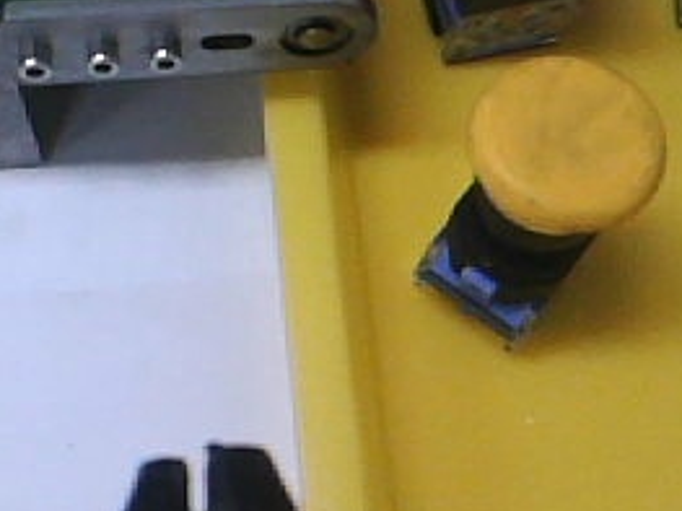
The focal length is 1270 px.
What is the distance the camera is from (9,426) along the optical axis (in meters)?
0.302

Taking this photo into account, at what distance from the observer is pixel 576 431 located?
1.021ft

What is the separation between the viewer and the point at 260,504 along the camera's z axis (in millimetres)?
102

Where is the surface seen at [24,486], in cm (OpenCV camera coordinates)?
(-7.4, 5.4, 29.7)

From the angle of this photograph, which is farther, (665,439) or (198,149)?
(198,149)

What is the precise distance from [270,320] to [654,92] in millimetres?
120

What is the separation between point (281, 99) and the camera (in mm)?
305

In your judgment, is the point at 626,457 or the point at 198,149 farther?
the point at 198,149

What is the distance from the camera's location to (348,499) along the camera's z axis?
27.3 cm

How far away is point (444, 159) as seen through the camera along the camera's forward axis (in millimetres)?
336

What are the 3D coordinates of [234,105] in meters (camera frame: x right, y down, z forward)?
(-0.028, -0.040, 0.341)

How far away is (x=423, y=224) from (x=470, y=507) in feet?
0.234

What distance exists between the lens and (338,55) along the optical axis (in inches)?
11.39

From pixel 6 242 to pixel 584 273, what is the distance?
146mm

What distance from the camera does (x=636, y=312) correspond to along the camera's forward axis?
324 millimetres

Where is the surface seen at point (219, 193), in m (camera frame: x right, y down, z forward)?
(-0.032, -0.016, 0.330)

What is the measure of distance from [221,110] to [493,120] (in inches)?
4.17

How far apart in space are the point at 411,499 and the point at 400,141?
0.093m

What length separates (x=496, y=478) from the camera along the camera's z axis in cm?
30.6

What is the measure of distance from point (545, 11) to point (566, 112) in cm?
8.4
